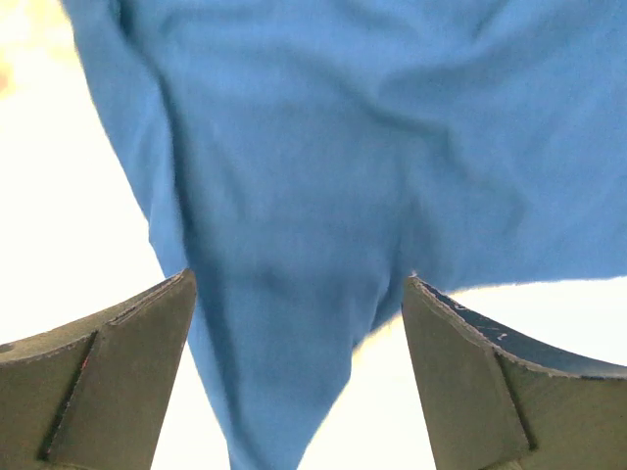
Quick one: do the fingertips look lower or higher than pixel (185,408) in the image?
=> higher
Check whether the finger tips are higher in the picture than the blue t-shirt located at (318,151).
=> no
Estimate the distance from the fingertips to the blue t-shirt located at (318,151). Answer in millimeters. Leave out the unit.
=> 105
